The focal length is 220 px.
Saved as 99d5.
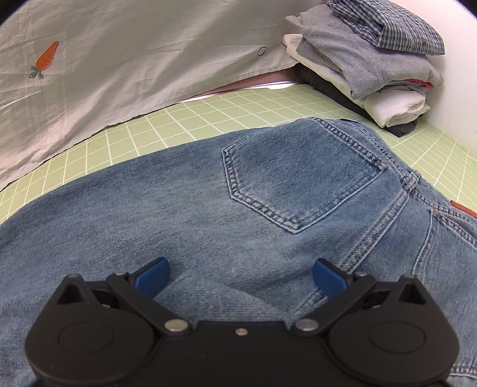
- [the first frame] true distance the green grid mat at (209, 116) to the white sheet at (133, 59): 18.4 centimeters
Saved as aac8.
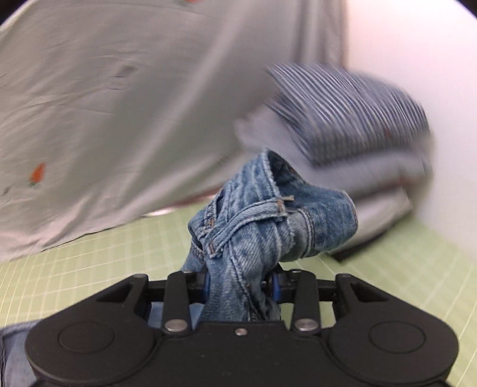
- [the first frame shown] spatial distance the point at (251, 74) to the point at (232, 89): 6.0 centimeters
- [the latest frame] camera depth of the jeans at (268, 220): 10.6 centimeters
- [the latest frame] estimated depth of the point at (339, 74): 30.1 centimeters
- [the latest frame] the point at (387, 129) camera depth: 26.9 centimeters
